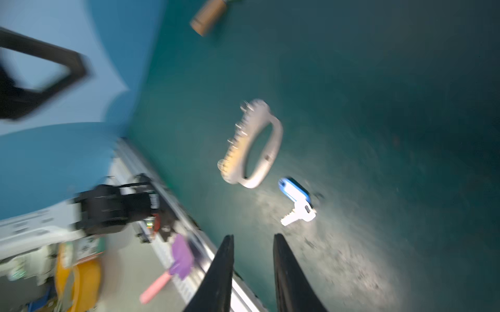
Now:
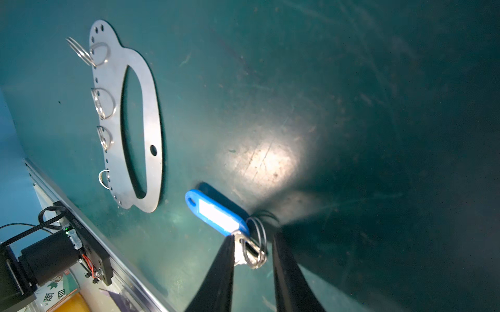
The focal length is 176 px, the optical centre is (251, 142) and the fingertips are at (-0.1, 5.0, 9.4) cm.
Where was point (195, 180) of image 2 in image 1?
[288, 175]
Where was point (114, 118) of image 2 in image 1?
[248, 138]
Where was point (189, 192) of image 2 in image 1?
[283, 178]
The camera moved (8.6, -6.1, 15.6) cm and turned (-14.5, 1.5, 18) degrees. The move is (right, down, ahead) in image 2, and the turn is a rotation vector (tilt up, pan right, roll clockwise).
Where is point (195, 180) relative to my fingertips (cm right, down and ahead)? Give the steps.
In image 1: (288, 175)
Lens distortion: small
With the camera's turn undone = (288, 175) rotated by (14.5, -1.5, -18) degrees = (284, 119)
Shift in x = 284 - 195 = 89 px
Pixels from centre = 284 - 251 = 33 px
Depth = (focal length * move right - pixels from centre * move ahead) / shift = (176 * 8.6 - 33 * 15.6) / 89 = (1513.6 - 514.8) / 89 = 998.8 / 89 = 11.2 cm
Right of the camera = (x - centre x) * depth / focal length = (195 - 251) * 11.2 / 176 = -3.6 cm
Down from the camera = (y - centre y) * depth / focal length = (180 - 142) * 11.2 / 176 = 2.4 cm
Offset = (right, down, depth) - fingertips = (-3.6, 2.4, 11.2) - (-0.1, 5.0, 9.4) = (-3.5, -2.6, 1.8) cm
Between the fingers? no
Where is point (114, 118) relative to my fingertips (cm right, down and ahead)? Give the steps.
In image 1: (248, 138)
Lens distortion: small
With the camera's turn undone = (248, 138) rotated by (14.5, -1.5, -18) degrees = (235, 95)
Shift in x = 235 - 114 = 121 px
Pixels from centre = 235 - 251 = -16 px
Depth = (focal length * move right - pixels from centre * move ahead) / shift = (176 * 8.6 - (-16) * 15.6) / 121 = (1513.6 - (-249.6)) / 121 = 1763.2 / 121 = 14.6 cm
Right of the camera ≈ -11.5 cm
Down from the camera ≈ -1.8 cm
Offset = (right, down, depth) - fingertips = (-11.5, -1.8, 14.6) - (-0.1, 5.0, 9.4) = (-11.4, -6.8, 5.2) cm
Between the fingers? no
